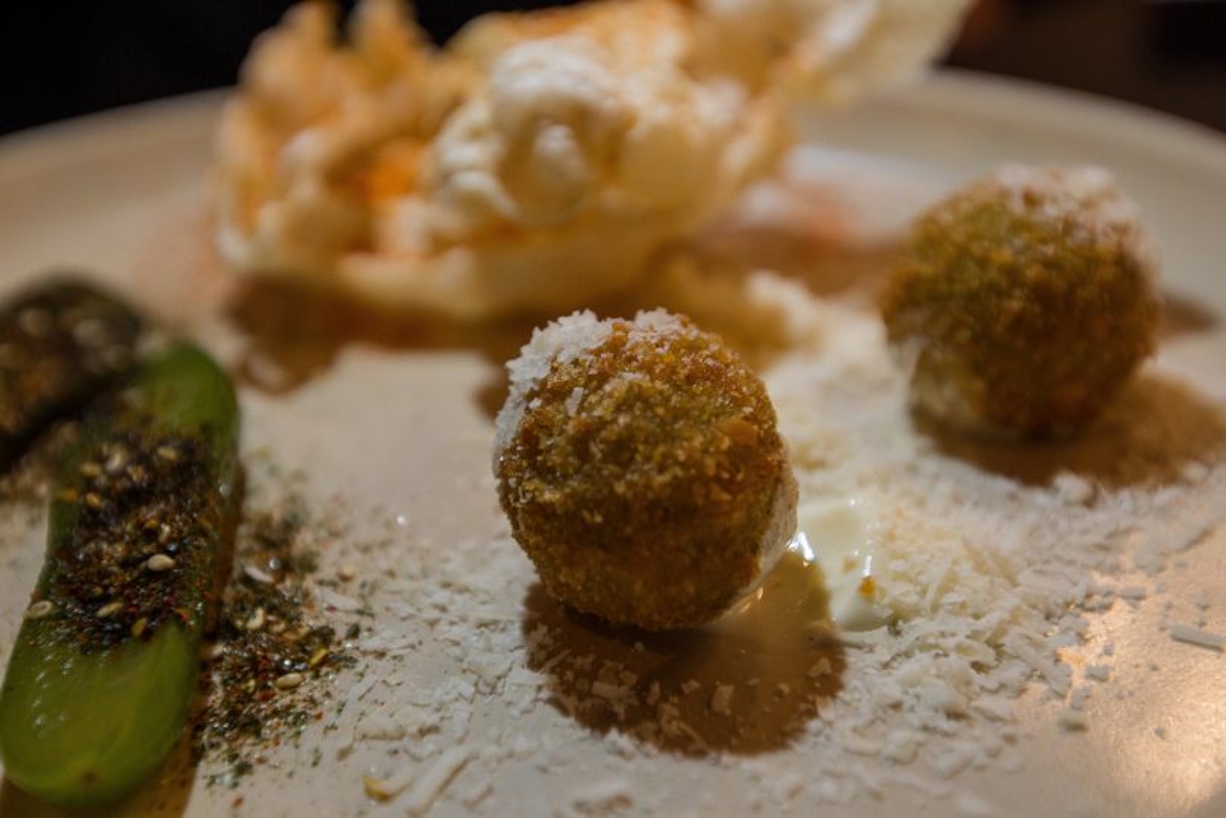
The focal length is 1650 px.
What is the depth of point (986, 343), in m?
0.201
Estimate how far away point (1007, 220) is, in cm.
20.3
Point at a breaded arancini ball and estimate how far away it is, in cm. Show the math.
Location: (642, 468)
Endpoints: (560, 320), (721, 611)
Size in pixels = √((721 - 560)² + (611 - 320)²) = 333 px
Real size ≈ 3.5 cm
Distance from the camera = focal length × real size / size in pixels = 1650 × 3.5 / 333 = 17.3 cm
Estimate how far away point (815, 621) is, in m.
0.181
